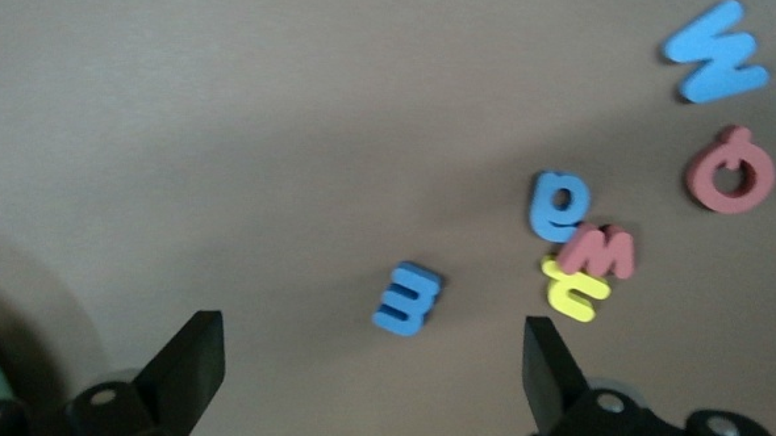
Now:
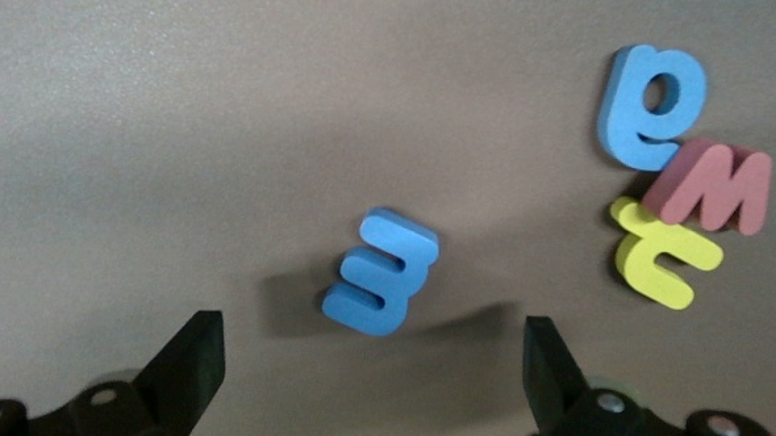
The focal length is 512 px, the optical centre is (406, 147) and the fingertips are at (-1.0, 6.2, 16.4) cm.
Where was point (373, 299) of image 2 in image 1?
[401, 315]
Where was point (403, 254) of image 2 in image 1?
[417, 289]
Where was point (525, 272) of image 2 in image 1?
[493, 300]
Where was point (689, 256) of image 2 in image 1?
[589, 291]
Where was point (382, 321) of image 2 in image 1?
[406, 327]
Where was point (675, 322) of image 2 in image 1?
[585, 329]
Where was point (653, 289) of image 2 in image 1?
[568, 310]
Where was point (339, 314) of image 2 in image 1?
[381, 323]
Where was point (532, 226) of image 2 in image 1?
[495, 273]
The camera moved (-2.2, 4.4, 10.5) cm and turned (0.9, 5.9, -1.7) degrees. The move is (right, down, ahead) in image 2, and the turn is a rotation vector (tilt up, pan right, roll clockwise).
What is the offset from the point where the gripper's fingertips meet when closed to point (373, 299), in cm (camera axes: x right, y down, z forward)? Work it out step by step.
Match in image 1: (401, 315)
Lens distortion: small
Corrected for the turn = (401, 315) rotated by (-0.9, -5.9, 1.7) degrees = (343, 324)
Shift in x = 343 - 373 = -30 px
Pixels from centre = 343 - 406 = -63 px
Depth = (focal length * move right - pixels from centre * move ahead) / shift = (512 * (-2.2) - (-63) * 10.5) / (-30) = (-1126.4 - (-661.5)) / (-30) = -464.9 / (-30) = 15.5 cm
Right of the camera = (x - centre x) * depth / focal length = (373 - 406) * 15.5 / 512 = -1.0 cm
Down from the camera = (y - centre y) * depth / focal length = (299 - 147) * 15.5 / 512 = 4.6 cm
Offset = (right, down, depth) - fingertips = (-1.0, 4.6, 15.5) - (-1.0, 6.2, 16.4) = (0.0, -1.6, -0.9) cm
Is that point where the fingertips would close? maybe
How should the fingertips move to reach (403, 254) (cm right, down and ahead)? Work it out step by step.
Match in image 1: (417, 289)
Lens distortion: small
Corrected for the turn = (417, 289) rotated by (-0.9, -5.9, 1.7) degrees = (360, 298)
Shift in y = 298 - 254 = 44 px
Pixels from centre = 298 - 147 = 151 px
Depth = (focal length * move down - pixels from centre * move ahead) / shift = (512 * 4.4 - 151 * 10.5) / 44 = (2252.8 - 1585.5) / 44 = 667.3 / 44 = 15.2 cm
Right of the camera = (x - centre x) * depth / focal length = (403 - 406) * 15.2 / 512 = -0.1 cm
Down from the camera = (y - centre y) * depth / focal length = (254 - 147) * 15.2 / 512 = 3.2 cm
Offset = (right, down, depth) - fingertips = (-0.1, 3.2, 15.2) - (-1.0, 6.2, 16.4) = (0.9, -3.0, -1.2) cm
Is that point where the fingertips would close? no
